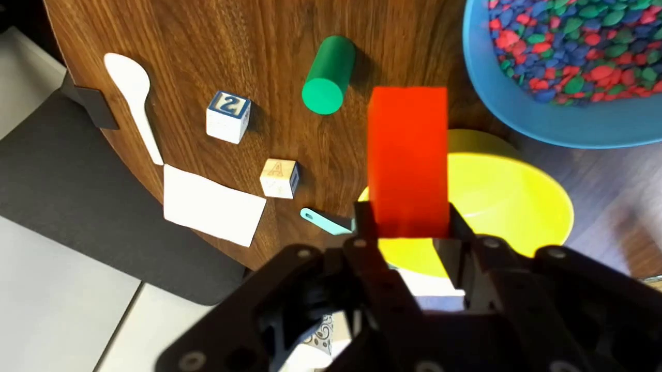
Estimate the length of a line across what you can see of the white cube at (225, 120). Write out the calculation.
Real span ~ 4.2 cm
Endpoints: (220, 139), (234, 95)
Span in the image = sqrt((234 - 220)**2 + (139 - 95)**2) = 46 px
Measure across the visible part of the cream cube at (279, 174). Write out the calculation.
Real span ~ 4.0 cm
Endpoints: (278, 197), (281, 159)
Span in the image = sqrt((281 - 278)**2 + (197 - 159)**2) = 38 px
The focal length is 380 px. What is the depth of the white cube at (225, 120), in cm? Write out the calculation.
Depth = focal length * real span / span in the image = 380 * 4.2 / 46 = 34.7 cm
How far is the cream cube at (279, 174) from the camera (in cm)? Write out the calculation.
Depth = focal length * real span / span in the image = 380 * 4.0 / 38 = 40.0 cm
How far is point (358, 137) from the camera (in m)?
0.356
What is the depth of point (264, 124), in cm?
36.5
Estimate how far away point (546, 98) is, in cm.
24.5
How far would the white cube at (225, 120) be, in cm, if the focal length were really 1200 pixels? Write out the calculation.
Depth = focal length * real span / span in the image = 1200 * 4.2 / 46 = 109.6 cm
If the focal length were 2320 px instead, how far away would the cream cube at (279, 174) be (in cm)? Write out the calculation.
Depth = focal length * real span / span in the image = 2320 * 4.0 / 38 = 244.2 cm
